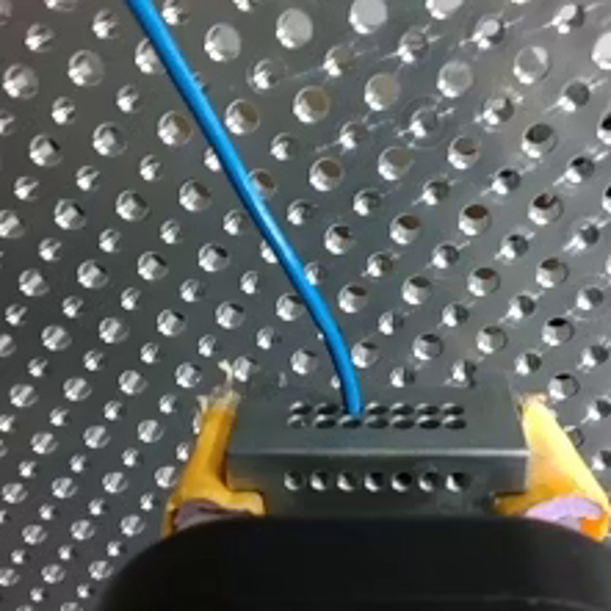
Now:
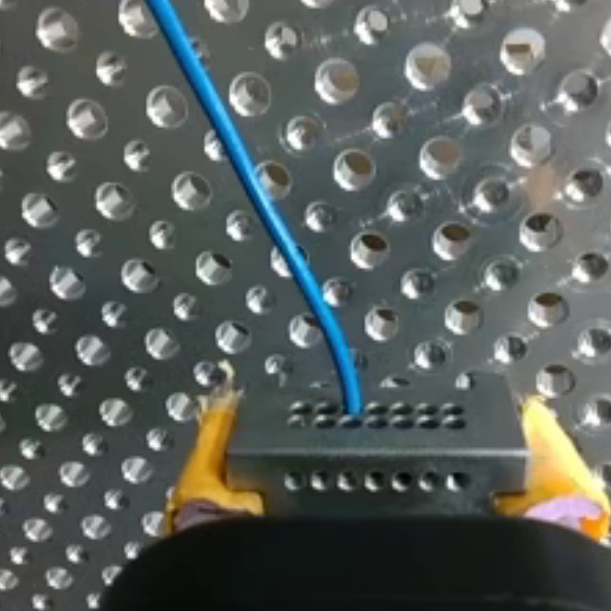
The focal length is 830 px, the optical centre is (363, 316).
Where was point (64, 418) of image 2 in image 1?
[87, 392]
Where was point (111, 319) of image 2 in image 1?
[128, 303]
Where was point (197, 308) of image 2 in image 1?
[200, 291]
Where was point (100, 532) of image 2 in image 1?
[118, 492]
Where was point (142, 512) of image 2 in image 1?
[155, 472]
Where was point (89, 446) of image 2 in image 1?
[109, 416]
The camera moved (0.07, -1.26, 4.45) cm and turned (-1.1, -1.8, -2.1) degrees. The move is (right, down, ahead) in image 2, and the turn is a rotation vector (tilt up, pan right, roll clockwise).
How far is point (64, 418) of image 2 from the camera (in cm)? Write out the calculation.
In image 1: (87, 392)
Lens distortion: small
Corrected for the turn = (87, 392) rotated by (1.1, 1.8, 2.1) degrees = (114, 366)
Shift in y = 366 - 418 = -52 px
Pixels from centre = 366 - 316 = 50 px
Depth = (focal length * move down - pixels from centre * move ahead) / shift = (830 * (-1.26) - 50 * 4.45) / (-52) = (-1045.8 - 222.5) / (-52) = -1268.3 / (-52) = 24.4 cm
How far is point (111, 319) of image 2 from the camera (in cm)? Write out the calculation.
In image 1: (128, 303)
Lens distortion: small
Corrected for the turn = (128, 303) rotated by (1.1, 1.8, 2.1) degrees = (157, 279)
Shift in x = 157 - 111 = 46 px
Pixels from centre = 157 - 363 = -206 px
Depth = (focal length * move right - pixels from centre * move ahead) / shift = (830 * 0.07 - (-206) * 4.45) / 46 = (58.1 - (-916.7)) / 46 = 974.8 / 46 = 21.2 cm
